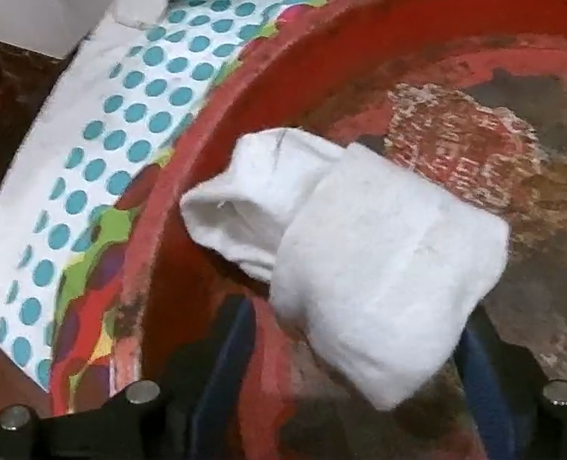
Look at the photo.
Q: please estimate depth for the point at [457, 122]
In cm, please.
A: 17.6 centimeters.
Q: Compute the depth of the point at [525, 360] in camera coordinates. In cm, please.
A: 8.4 centimeters.
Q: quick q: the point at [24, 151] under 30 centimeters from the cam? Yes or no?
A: No.
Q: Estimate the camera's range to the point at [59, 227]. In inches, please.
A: 14.4 inches.
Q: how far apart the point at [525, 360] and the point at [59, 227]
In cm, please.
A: 37.5 centimeters.
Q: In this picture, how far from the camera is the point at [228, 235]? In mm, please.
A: 138 millimeters.
